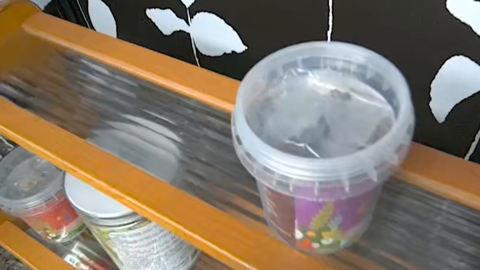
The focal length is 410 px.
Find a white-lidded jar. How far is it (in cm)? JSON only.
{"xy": [321, 119], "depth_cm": 16.0}
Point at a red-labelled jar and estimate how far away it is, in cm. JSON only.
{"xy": [26, 180], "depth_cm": 34.7}
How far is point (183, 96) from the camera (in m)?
0.271
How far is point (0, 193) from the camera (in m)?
0.334
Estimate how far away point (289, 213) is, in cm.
17.0
